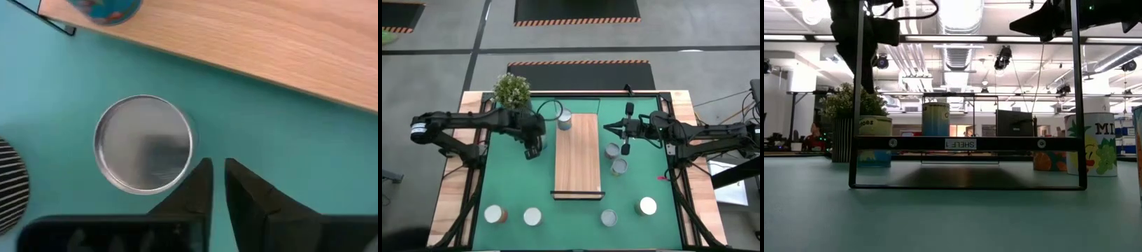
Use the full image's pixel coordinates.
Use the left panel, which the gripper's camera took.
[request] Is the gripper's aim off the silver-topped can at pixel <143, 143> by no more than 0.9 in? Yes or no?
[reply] No
